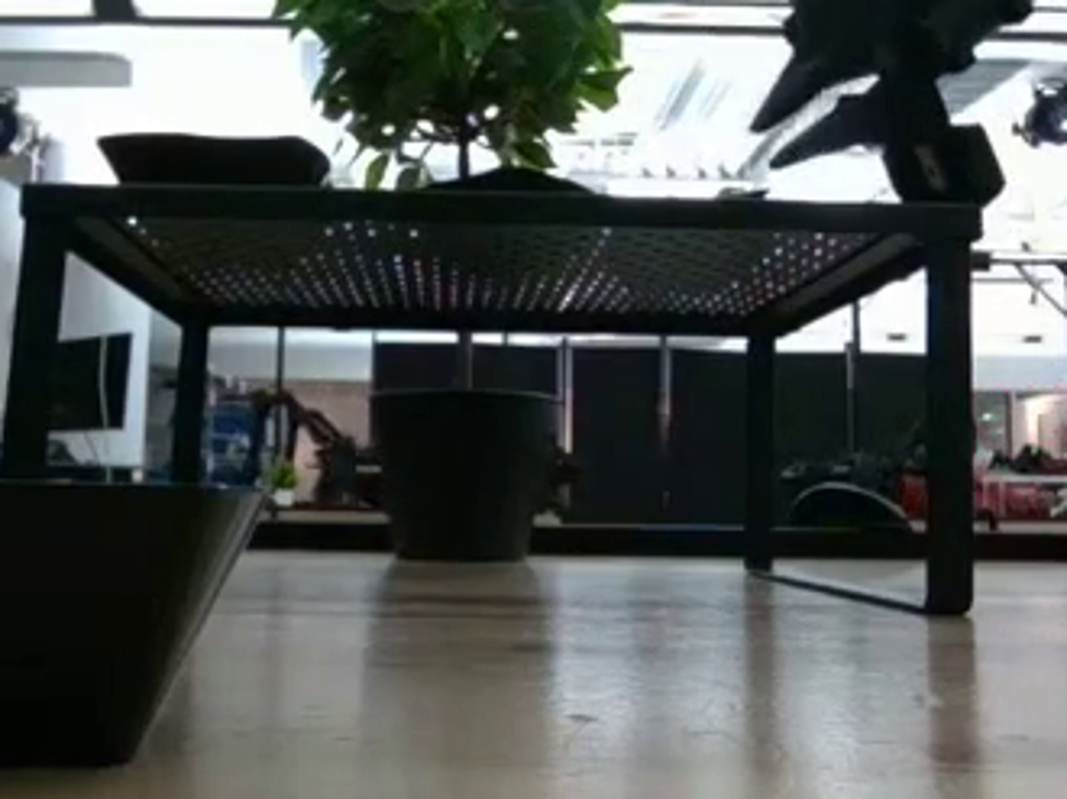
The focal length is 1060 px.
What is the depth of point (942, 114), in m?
0.531
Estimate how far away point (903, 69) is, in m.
0.548
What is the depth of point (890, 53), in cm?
52.8
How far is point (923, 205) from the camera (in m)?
0.574
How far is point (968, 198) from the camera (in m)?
0.539
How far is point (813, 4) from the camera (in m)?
0.523
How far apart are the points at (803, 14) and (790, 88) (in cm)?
5.3
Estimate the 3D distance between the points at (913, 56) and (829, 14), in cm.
4.7
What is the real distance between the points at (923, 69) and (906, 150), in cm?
6.7
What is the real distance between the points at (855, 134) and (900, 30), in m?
0.055
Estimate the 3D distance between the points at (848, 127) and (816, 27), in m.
0.055
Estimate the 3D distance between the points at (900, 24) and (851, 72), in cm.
7.2
